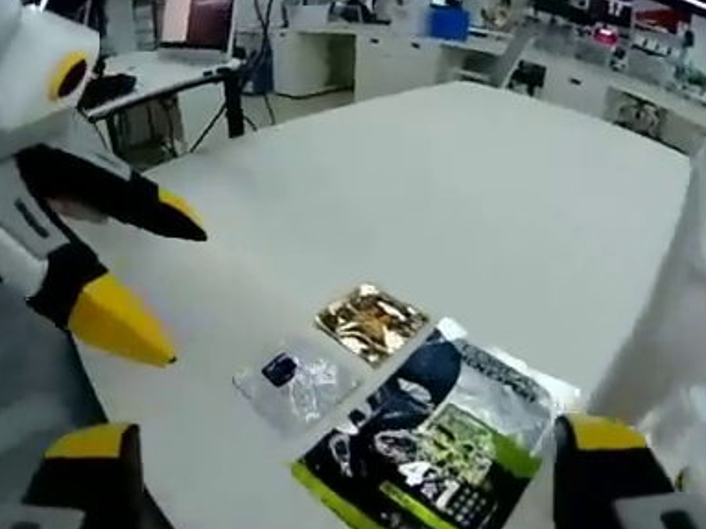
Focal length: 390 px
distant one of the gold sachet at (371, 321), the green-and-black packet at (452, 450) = gold sachet
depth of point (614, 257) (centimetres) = 35.7
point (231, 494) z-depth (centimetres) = 18.0
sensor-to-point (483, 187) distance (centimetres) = 47.8
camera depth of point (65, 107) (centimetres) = 15.1
